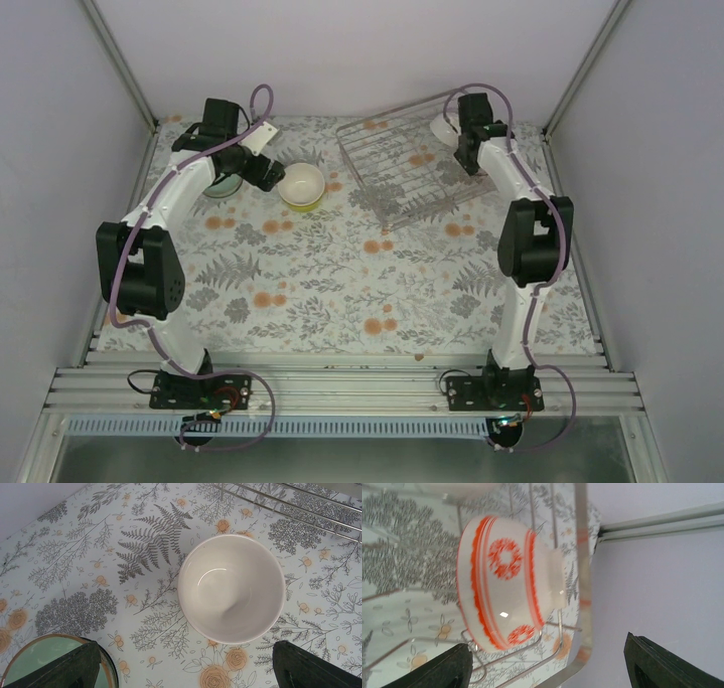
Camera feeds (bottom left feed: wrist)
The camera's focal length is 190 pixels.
Query: Could you estimate how far the table at (x=162, y=607) is from the camera in centimetres? Just the number.
Result: 27.1
Query: Given the point at (x=129, y=501) and the point at (x=237, y=624), return the one closer to the camera.
Result: point at (x=237, y=624)
Query: Please tell me the depth of the point at (x=189, y=589) as seen from the camera. Answer in centimetres. Just the number.
Result: 22.1
Query: What is the direct line distance between the point at (x=237, y=624) and the table at (x=162, y=607) in centimetres? Just the number.
Result: 10.8
Query: I need the actual distance from the point at (x=248, y=647) to the point at (x=79, y=659), not the on-screen one. Answer in centimetres. Just the number.
Result: 22.5
Query: Find the distance between the point at (x=234, y=590) and the point at (x=189, y=589). Answer in centimetres. Just the number.
Result: 6.5
Query: How far back from the lens is the point at (x=248, y=647) in centimetres? Just the number.
Result: 25.0
